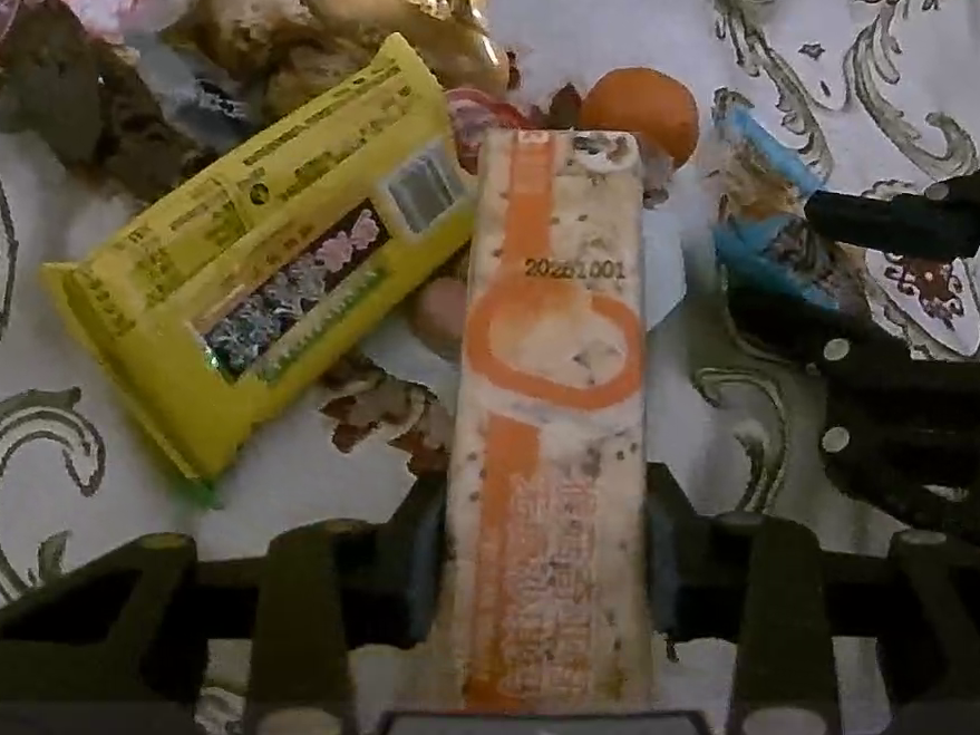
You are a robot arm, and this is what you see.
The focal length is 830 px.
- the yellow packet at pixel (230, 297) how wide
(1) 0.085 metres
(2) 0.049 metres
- 2
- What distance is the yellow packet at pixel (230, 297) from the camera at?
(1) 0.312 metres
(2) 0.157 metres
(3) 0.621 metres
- 2
